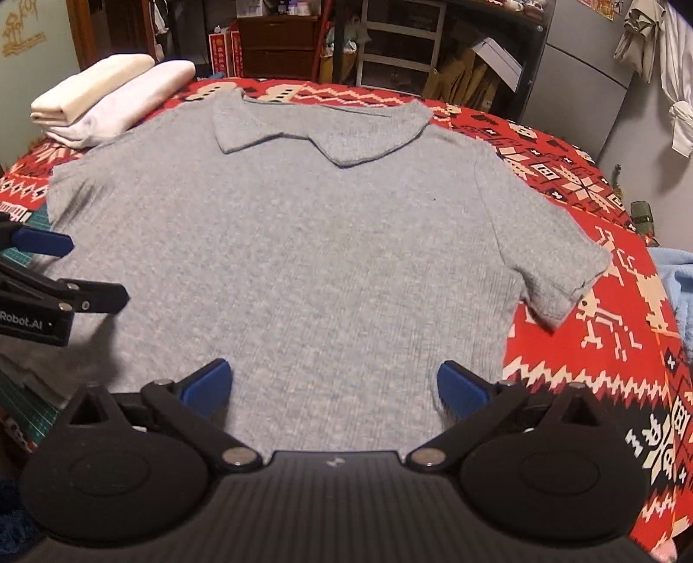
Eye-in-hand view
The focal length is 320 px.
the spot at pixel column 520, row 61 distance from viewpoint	109.2 cm
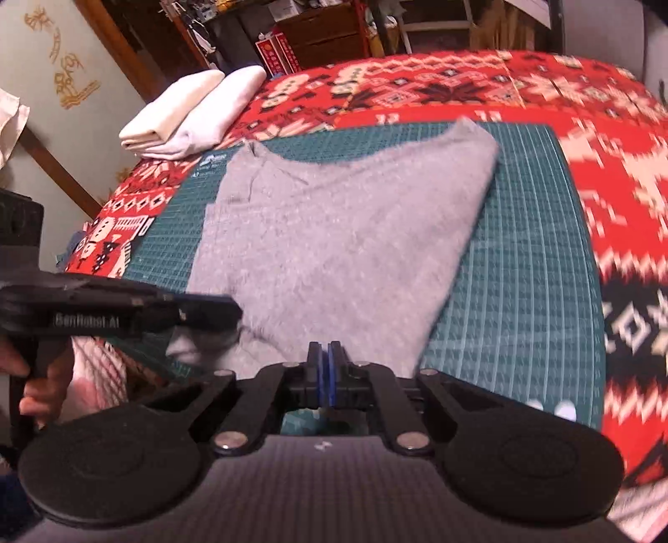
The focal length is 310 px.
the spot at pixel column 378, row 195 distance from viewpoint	21.3 cm
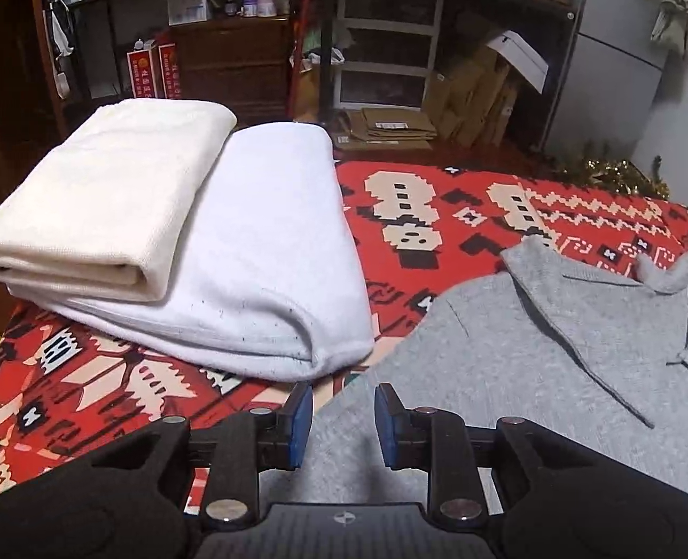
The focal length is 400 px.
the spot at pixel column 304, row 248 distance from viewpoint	26.4 cm
